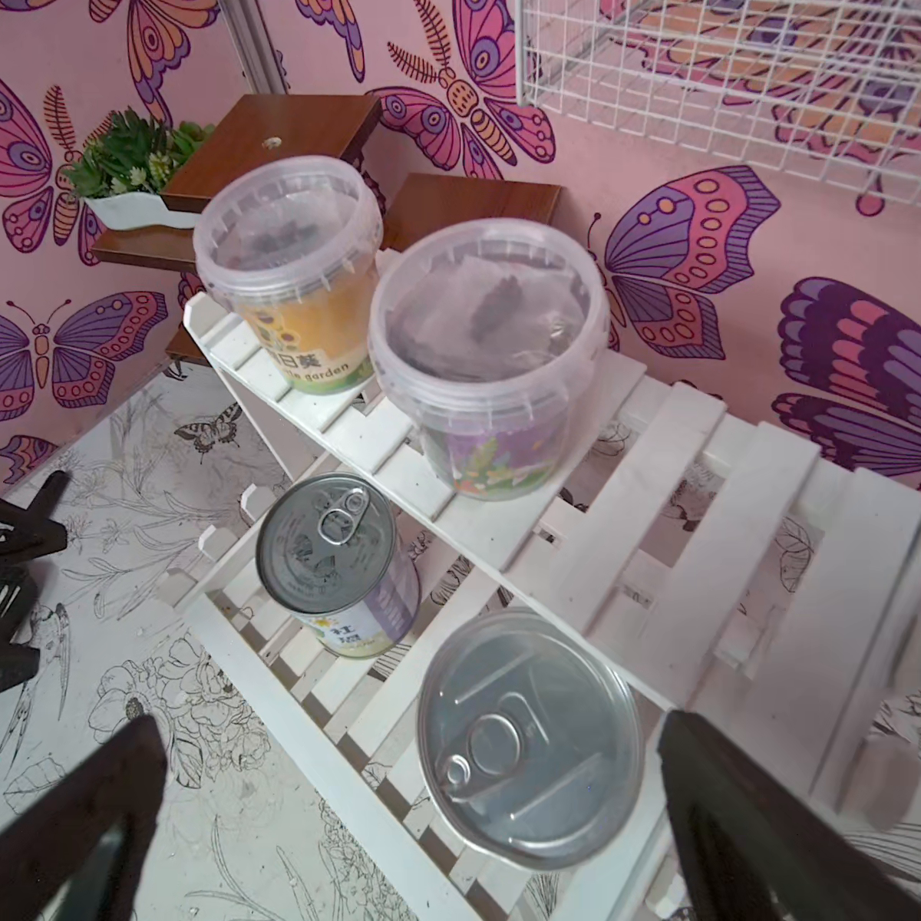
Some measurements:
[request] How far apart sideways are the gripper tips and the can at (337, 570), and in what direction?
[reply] It's 4.0 cm left.
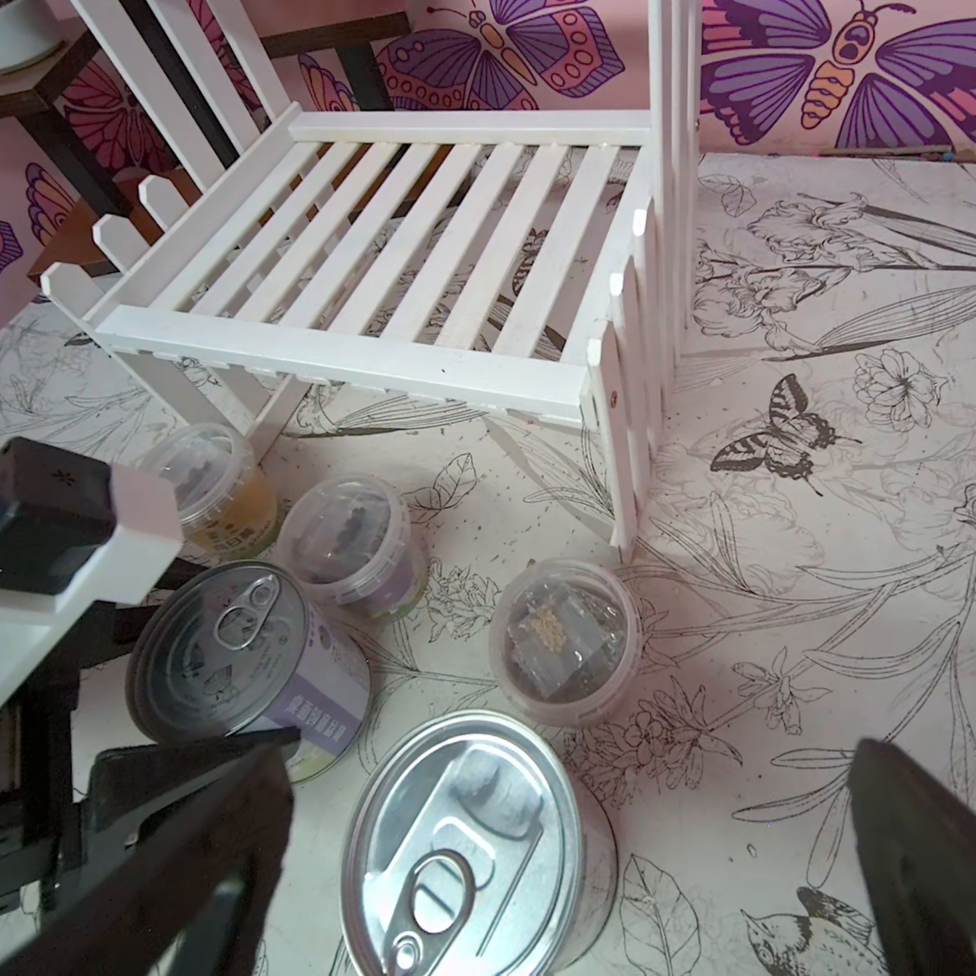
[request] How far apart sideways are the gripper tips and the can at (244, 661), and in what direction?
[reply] It's 13.9 cm left.
